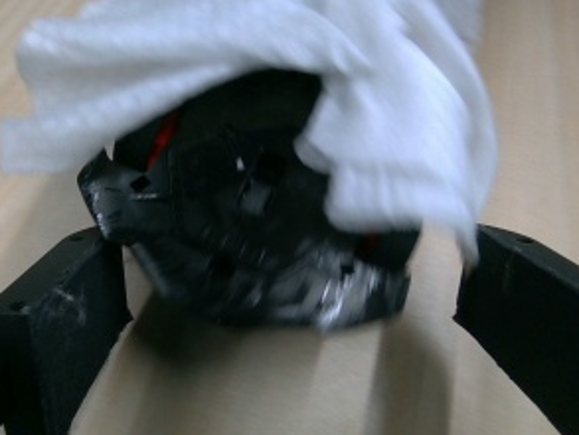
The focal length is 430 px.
**Camera-to-pixel (x=249, y=80) range?
1: 41 millimeters
2: 82 millimeters**
2: 82 millimeters

**Estimate how far from the lens pixel (x=259, y=139) is.
1: 76 millimeters
2: 234 millimeters
3: 133 millimeters**
1: 76 millimeters

**Between pixel (x=463, y=129) and pixel (x=279, y=139), what's the distance?
1: 49 millimeters
2: 33 millimeters**
2: 33 millimeters

**Find the real distance, not the image one, between pixel (x=259, y=139) and pixel (x=526, y=382).
1: 63 millimeters
2: 35 millimeters**
1: 63 millimeters

**Estimate how far pixel (x=228, y=273) lies from pixel (x=99, y=167) in the physical scene.
1: 32 millimeters
2: 67 millimeters
3: 140 millimeters**
1: 32 millimeters

**How far does pixel (x=279, y=139) lie from the point of view of this shot?
1: 76 millimeters
2: 36 millimeters**
1: 76 millimeters

**Estimate depth: pixel (x=228, y=273).
1: 79 millimeters
2: 159 millimeters**
1: 79 millimeters

